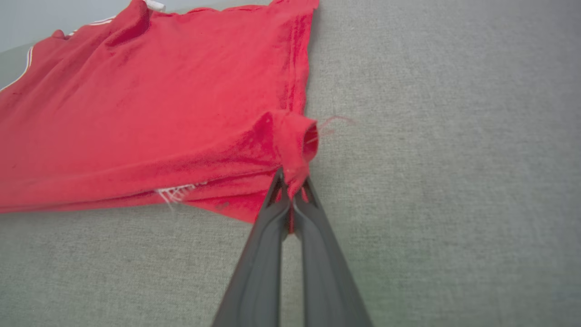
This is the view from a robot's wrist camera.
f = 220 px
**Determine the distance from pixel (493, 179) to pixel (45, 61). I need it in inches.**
18.6 inches

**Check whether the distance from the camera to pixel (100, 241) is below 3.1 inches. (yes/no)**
no

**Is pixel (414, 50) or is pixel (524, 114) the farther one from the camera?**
pixel (414, 50)

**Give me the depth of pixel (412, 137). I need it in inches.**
6.2 inches

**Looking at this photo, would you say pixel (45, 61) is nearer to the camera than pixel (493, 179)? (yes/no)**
no

